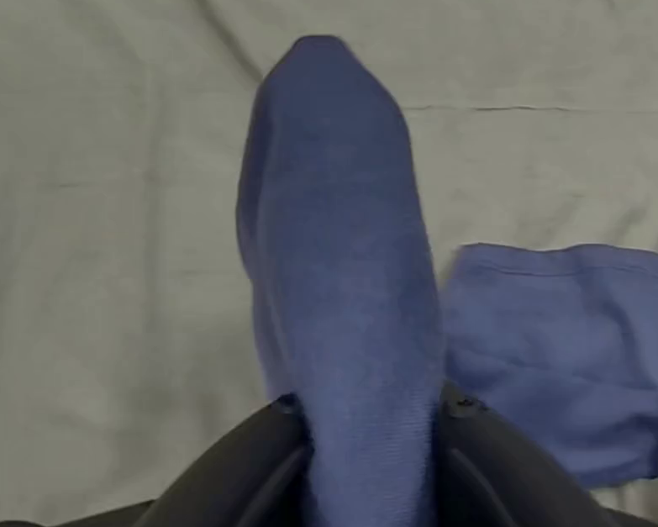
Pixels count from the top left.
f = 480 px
**Which object, pixel 429,96 or pixel 261,430, has more distance to the camera?
[A] pixel 429,96
[B] pixel 261,430**
A

**Tell me which of pixel 33,218 and pixel 106,470 is more distant from the lens.
[A] pixel 33,218
[B] pixel 106,470**
A

**Seen from the camera, which is farther off, pixel 126,450 or pixel 116,140?
[A] pixel 126,450
[B] pixel 116,140**
B

